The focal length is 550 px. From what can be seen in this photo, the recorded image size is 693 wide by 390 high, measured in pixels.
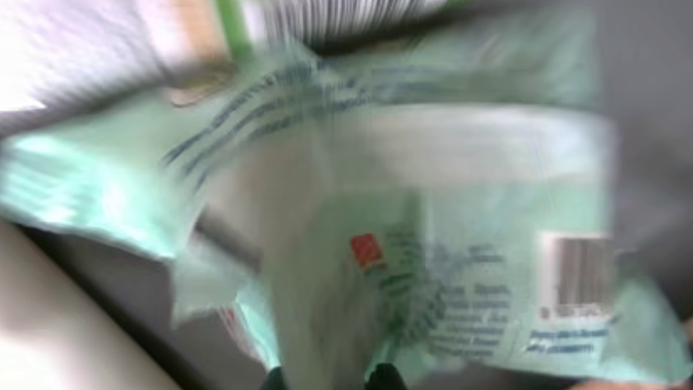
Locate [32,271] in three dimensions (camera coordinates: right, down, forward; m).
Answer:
(-0.081, 0.020, 0.137)

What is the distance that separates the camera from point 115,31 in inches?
4.84

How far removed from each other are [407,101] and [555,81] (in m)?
0.035

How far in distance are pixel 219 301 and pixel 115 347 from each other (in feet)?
0.099

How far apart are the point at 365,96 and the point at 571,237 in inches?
2.40

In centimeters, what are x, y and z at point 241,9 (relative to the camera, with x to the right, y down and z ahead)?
(-2.3, -4.1, 12.0)

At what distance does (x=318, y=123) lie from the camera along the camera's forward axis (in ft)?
0.427

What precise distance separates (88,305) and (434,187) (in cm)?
9.8

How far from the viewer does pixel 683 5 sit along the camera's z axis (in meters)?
0.126

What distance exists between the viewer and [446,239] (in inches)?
5.37

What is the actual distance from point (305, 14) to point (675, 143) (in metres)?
0.095

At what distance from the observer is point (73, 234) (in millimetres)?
143

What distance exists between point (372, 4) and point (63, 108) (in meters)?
0.079

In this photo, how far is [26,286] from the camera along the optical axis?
0.133m

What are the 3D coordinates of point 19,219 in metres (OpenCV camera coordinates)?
(-0.086, 0.006, 0.139)

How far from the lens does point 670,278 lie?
0.148m

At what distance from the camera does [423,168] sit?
5.27 inches

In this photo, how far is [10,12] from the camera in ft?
0.391
